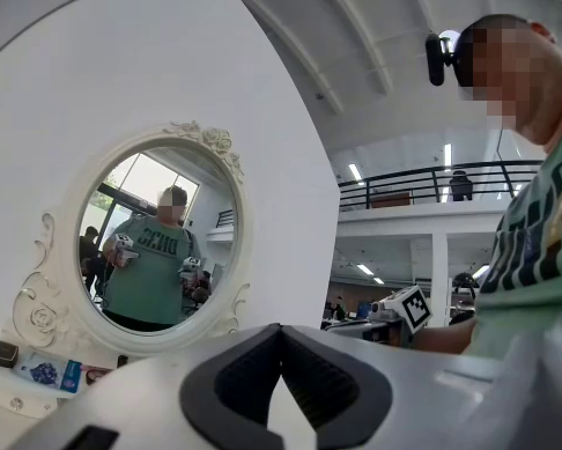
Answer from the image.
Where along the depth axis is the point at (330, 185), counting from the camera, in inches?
51.2 in
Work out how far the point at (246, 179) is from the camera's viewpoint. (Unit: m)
0.639 m
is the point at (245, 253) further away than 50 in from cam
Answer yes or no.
no
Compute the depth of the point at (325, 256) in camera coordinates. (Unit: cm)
114.9 cm
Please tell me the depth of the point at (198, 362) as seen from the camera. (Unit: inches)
2.3 in
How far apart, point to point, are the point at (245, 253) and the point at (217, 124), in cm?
47.2 cm
